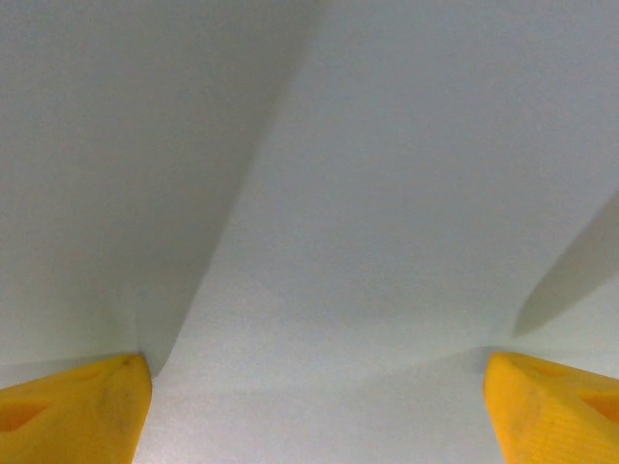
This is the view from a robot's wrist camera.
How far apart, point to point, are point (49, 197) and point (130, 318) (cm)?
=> 3.2 cm
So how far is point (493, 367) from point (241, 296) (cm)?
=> 6.2 cm
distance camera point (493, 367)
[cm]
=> 9.0 cm
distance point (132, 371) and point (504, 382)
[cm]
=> 8.5 cm
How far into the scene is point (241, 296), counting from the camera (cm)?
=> 8.8 cm
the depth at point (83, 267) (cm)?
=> 8.3 cm
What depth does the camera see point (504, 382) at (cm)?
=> 8.5 cm
